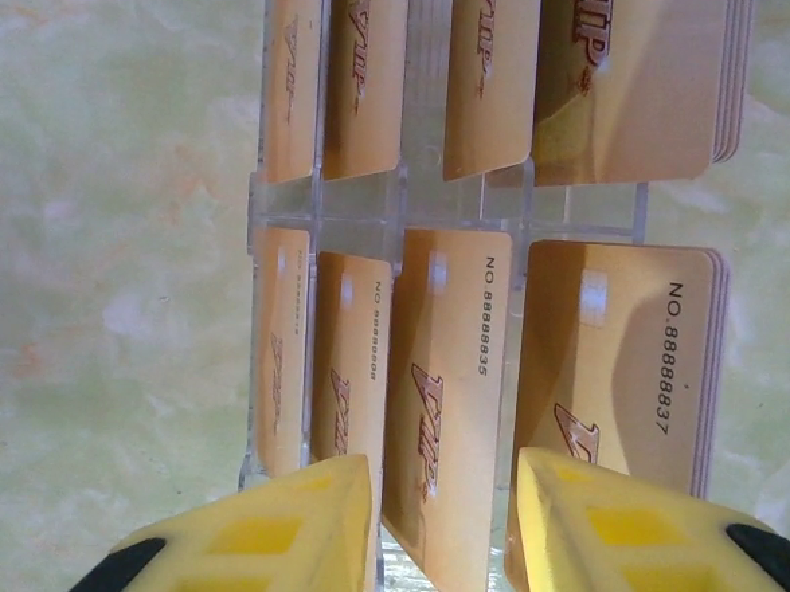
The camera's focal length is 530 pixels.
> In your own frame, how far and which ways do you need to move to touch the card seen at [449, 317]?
Right: 0.1 inches, up: 0.5 inches and forward: 1.4 inches.
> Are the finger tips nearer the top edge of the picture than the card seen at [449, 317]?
No.
